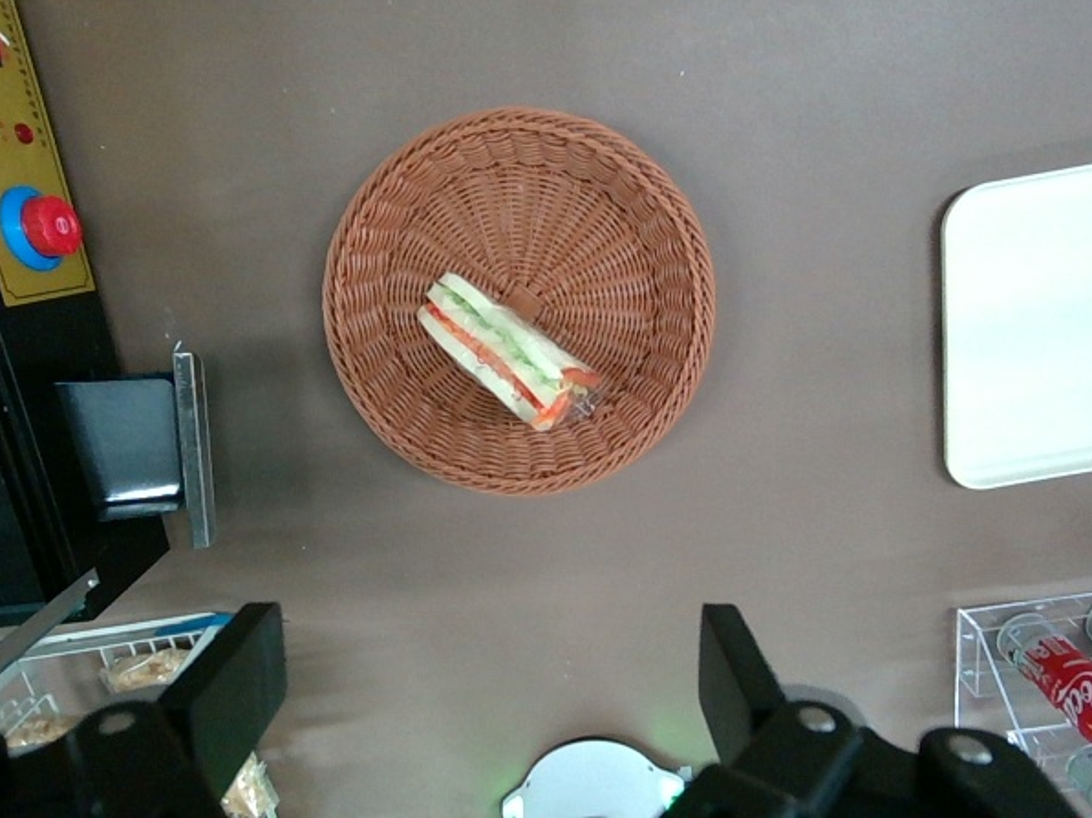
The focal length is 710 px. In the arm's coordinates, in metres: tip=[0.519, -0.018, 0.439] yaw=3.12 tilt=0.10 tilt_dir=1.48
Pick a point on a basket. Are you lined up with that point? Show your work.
Basket: pixel (542, 205)
Going straight down, the gripper lands at: (533, 327)
Error right in the image ≈ 0.007 m
Error up in the image ≈ 0.084 m
Image right, in the arm's axes = (cos(yaw), sin(yaw)) = (cos(3.12), sin(3.12)) = (-1.000, 0.022)
Image up, in the arm's axes = (-sin(yaw), cos(yaw)) = (-0.022, -1.000)
Move = error right · image right + error up · image up = 0.007 · (-1.000, 0.022) + 0.084 · (-0.022, -1.000) = (-0.009, -0.084) m
Target = tip + move = (0.519, -0.018) + (-0.009, -0.084) = (0.510, -0.102) m
Length of the move = √((-0.009)² + (-0.084)²) = 0.084 m
Lined up (within 0.02 m)? 0.084 ≥ 0.02, so no
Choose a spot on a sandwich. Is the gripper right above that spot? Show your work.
Sandwich: pixel (542, 383)
Going straight down, the gripper lands at: (533, 327)
Error right in the image ≈ 0.007 m
Error up in the image ≈ -0.030 m
Image right, in the arm's axes = (cos(yaw), sin(yaw)) = (cos(3.12), sin(3.12)) = (-1.000, 0.022)
Image up, in the arm's axes = (-sin(yaw), cos(yaw)) = (-0.022, -1.000)
Move = error right · image right + error up · image up = 0.007 · (-1.000, 0.022) + (-0.030) · (-0.022, -1.000) = (-0.006, 0.030) m
Target = tip + move = (0.519, -0.018) + (-0.006, 0.030) = (0.513, 0.012) m
Length of the move = √((-0.006)² + 0.030²) = 0.031 m
Lined up (within 0.02 m)? 0.031 ≥ 0.02, so no
